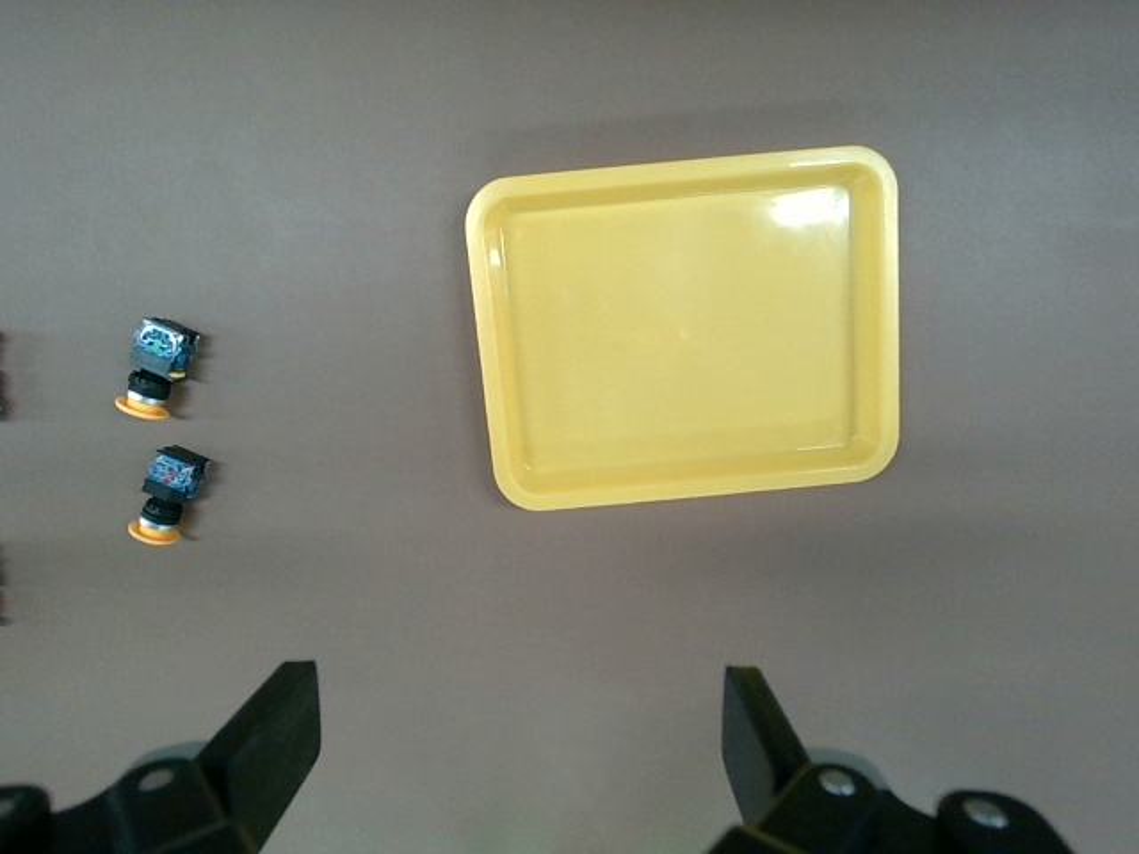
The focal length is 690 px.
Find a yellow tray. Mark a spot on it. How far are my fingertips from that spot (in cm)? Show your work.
Where the fingertips would meet: at (528, 680), depth ≈ 16.4 cm
Yellow tray: at (686, 319), depth ≈ 56.8 cm
Ahead = object depth - fingertip depth = 56.8 - 16.4 = 40.4 cm
Right of the fingertips ≈ 10.3 cm
Down from the fingertips ≈ -15.1 cm
Total distance = √(ahead² + right² + down²) = √(40.4² + 10.3² + (-15.1)²) = 44.3 cm
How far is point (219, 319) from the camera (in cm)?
56.5
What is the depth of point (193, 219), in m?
0.550
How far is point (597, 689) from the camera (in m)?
0.628
